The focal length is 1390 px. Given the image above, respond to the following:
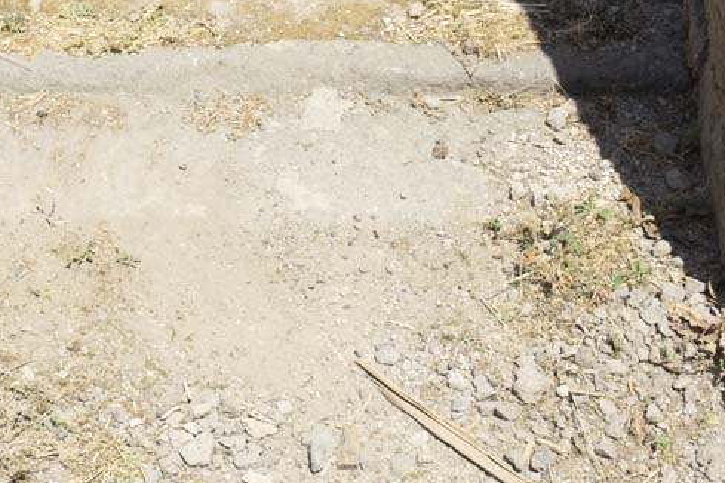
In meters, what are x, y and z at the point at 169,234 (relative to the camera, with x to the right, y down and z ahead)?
(-0.58, -0.02, 4.13)

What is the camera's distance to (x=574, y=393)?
382cm

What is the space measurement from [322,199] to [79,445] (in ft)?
3.53

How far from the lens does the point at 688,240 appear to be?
4115mm

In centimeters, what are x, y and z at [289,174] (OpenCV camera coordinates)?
(-22, -21, 427)

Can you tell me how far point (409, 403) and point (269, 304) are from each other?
1.68ft

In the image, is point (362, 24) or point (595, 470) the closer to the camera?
point (595, 470)

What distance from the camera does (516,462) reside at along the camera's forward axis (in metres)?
3.71

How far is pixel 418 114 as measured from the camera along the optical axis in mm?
4449

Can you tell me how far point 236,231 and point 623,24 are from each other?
4.93 feet

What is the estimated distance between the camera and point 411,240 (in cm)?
413

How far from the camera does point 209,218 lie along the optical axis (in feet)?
13.7

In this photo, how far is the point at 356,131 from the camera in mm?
4399

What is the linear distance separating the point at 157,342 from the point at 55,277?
385 millimetres

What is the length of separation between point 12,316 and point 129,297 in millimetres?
339

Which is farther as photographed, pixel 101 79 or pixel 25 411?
pixel 101 79

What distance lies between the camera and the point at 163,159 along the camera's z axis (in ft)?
14.1

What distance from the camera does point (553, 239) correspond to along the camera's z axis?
13.4 feet

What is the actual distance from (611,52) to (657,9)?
0.27 metres

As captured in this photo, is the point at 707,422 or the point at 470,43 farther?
the point at 470,43

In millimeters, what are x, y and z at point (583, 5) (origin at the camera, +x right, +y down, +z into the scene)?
(737, -794, 4724)
